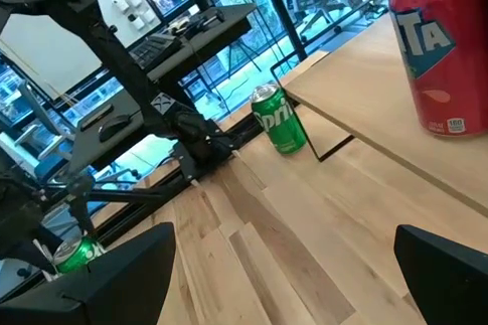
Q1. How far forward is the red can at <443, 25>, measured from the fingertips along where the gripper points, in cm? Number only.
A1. 11.5

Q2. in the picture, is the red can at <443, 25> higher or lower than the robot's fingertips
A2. higher

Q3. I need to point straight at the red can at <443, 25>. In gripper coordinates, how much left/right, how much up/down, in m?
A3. right 0.096, up 0.074

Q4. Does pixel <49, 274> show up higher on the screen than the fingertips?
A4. no

